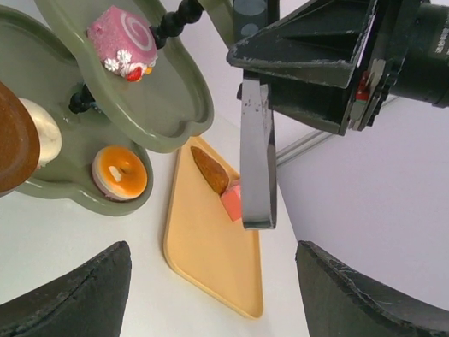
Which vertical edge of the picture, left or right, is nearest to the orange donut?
left
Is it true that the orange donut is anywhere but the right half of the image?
yes
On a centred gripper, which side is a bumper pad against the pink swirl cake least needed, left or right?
right
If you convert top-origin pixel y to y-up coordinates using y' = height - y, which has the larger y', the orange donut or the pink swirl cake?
the pink swirl cake
